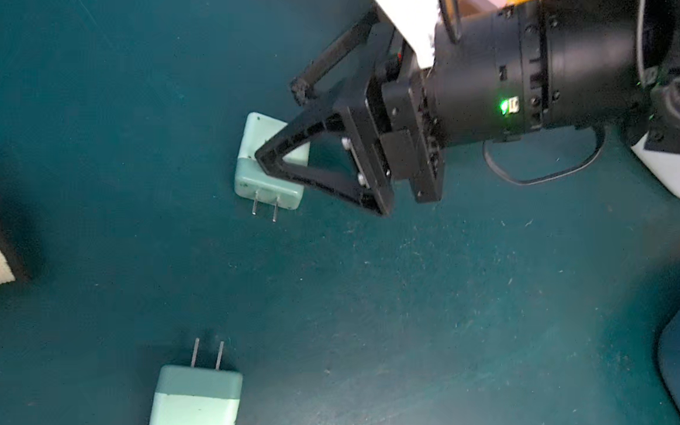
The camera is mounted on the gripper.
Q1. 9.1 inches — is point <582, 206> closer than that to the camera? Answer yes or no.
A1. no

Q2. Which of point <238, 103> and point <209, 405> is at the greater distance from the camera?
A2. point <238, 103>

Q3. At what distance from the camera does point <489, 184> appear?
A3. 12.7 inches

